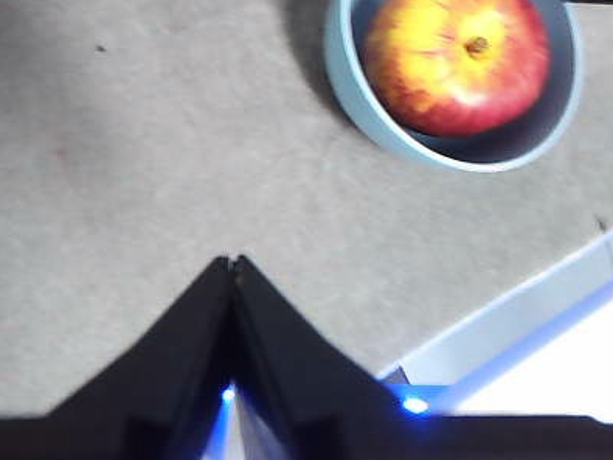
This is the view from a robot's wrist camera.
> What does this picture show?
It shows a robot gripper's view of a grey surface with a red and yellow apple in a blue bowl.
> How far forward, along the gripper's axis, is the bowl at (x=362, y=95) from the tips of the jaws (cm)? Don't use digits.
sixteen centimetres
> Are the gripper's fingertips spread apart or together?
Together, or nearly so
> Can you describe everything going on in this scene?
A red and yellow apple sits inside a blue bowl on a mottled grey surface, near the top right. Dark gripper fingers reach in from the bottom, with small bright blue lights beside them. A pale edge and a bright white area fill the lower right corner.
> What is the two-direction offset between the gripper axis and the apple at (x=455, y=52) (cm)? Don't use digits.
nine centimetres to the right / zero centimetres up
